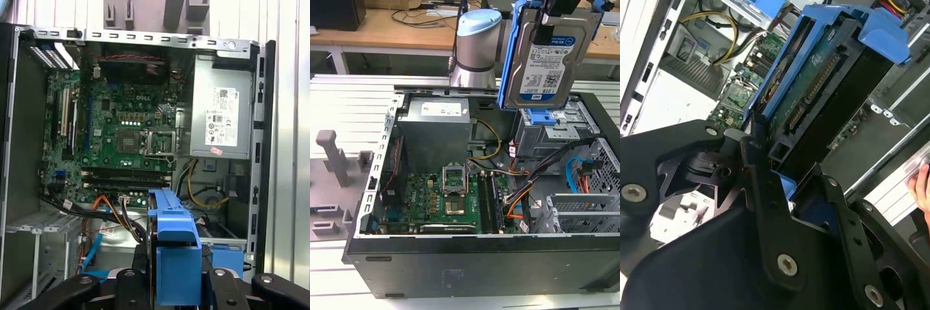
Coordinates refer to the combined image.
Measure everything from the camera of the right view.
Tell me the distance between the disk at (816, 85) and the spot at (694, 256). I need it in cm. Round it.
8 centimetres

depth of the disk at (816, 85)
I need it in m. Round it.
0.11 metres

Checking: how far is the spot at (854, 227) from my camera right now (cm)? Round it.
9 centimetres

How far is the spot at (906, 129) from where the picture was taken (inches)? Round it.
14 inches

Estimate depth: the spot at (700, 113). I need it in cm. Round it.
33 centimetres

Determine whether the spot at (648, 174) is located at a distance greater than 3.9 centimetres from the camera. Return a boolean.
true

